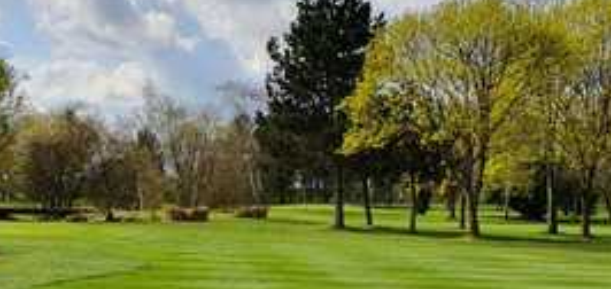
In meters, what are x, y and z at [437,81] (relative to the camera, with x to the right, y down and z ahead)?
(7.38, -3.51, 52.07)

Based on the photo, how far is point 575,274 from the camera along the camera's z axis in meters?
24.9

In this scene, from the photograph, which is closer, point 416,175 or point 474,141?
point 474,141

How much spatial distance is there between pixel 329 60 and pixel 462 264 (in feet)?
110

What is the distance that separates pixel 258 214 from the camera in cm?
7222

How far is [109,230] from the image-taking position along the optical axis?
4189 cm

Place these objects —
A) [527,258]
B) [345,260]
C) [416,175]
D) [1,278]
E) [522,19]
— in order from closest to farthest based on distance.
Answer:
1. [1,278]
2. [345,260]
3. [527,258]
4. [522,19]
5. [416,175]

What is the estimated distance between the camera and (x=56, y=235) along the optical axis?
3547 cm

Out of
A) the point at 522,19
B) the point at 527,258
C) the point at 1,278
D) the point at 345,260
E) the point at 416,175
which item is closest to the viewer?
the point at 1,278

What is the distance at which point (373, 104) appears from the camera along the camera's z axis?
5317 cm

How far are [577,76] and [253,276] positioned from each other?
36595 millimetres

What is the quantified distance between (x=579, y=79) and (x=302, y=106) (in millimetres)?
17300

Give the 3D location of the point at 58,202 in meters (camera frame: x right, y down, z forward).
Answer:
(-20.72, 4.85, 72.24)

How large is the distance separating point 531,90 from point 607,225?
3274cm

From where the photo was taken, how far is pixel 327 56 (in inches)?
2350

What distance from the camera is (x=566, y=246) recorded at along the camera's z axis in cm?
4706

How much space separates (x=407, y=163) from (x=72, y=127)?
2792 centimetres

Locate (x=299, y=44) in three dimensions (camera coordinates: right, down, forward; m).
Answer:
(-0.50, -6.65, 60.51)

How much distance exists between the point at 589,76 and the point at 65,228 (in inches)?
1222

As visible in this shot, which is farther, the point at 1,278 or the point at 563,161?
the point at 563,161

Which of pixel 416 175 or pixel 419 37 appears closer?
pixel 419 37

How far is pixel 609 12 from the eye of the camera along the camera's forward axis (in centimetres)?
5245

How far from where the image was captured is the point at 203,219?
208 feet
